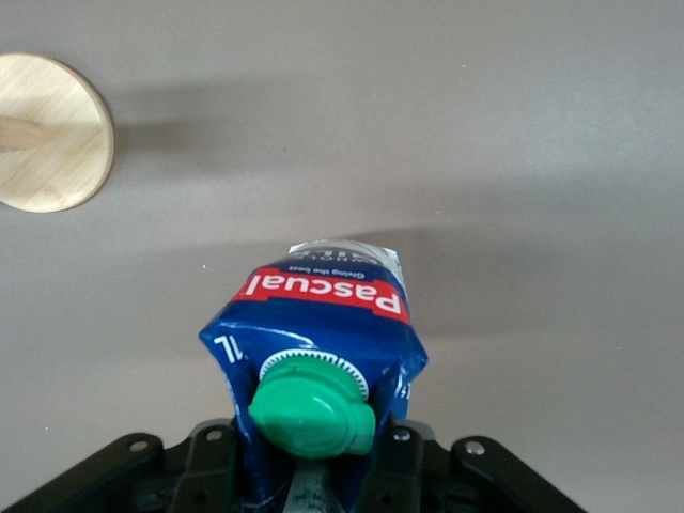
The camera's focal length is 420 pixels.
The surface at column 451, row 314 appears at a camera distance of 37.7 centimeters.
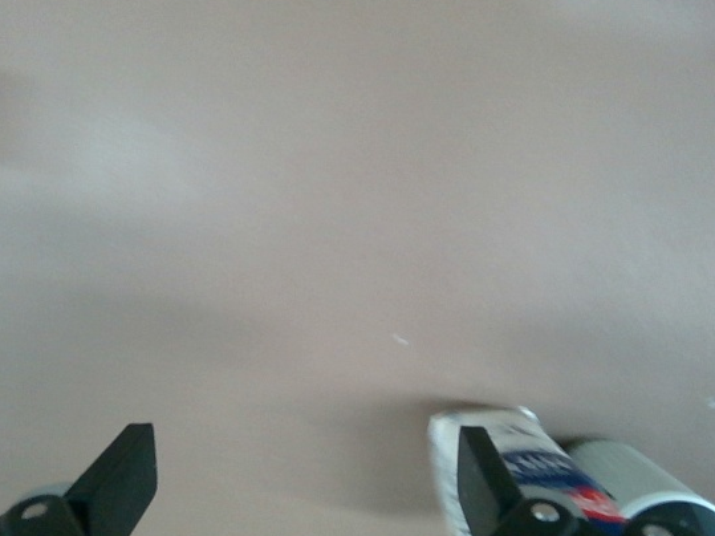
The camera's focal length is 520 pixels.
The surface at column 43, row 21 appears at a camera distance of 40.5 centimeters.
